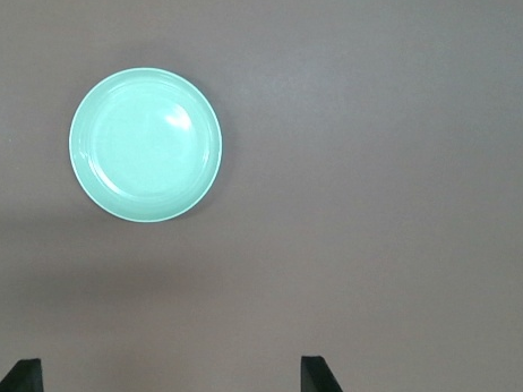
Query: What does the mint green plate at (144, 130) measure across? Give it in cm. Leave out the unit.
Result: 19.8
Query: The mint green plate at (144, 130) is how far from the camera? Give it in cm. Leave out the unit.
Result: 58.7
